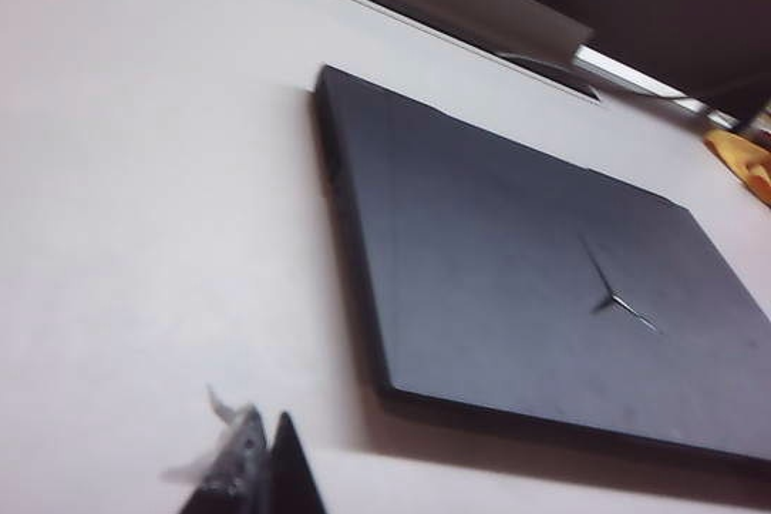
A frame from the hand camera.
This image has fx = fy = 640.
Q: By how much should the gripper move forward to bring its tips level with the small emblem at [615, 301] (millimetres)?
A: 250 mm
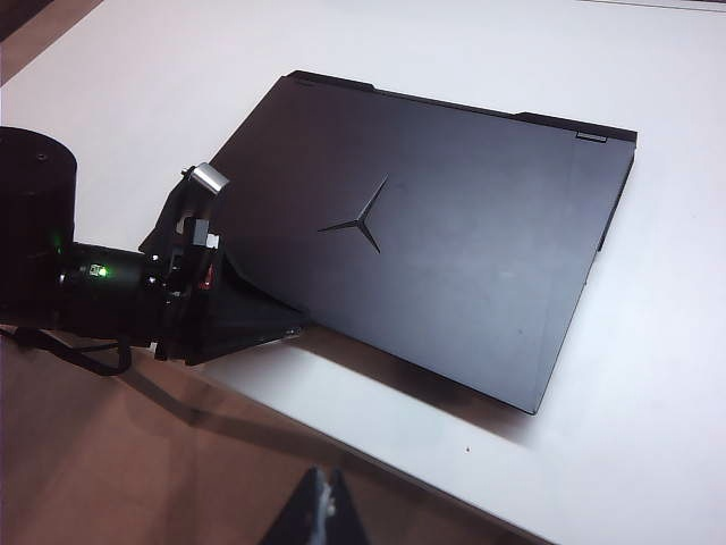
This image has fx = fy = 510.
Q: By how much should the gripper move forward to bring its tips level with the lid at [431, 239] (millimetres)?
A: 300 mm
